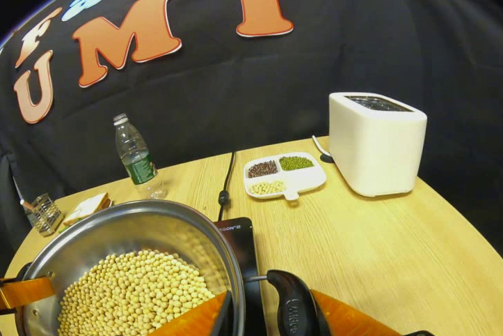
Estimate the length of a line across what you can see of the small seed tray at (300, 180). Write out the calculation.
Actual size ≈ 15.2 cm
Edges: (244, 184), (323, 171)
Size in the image = √((323 − 244)² + (184 − 171)²) = 80 px
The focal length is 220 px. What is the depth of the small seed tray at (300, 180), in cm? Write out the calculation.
Depth = focal length × actual size / size in the image = 220 × 15.2 / 80 = 41.8 cm
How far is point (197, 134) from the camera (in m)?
0.60
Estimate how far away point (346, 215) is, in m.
0.32
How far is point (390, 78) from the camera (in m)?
0.54
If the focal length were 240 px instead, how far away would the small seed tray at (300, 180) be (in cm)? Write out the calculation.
Depth = focal length × actual size / size in the image = 240 × 15.2 / 80 = 45.6 cm
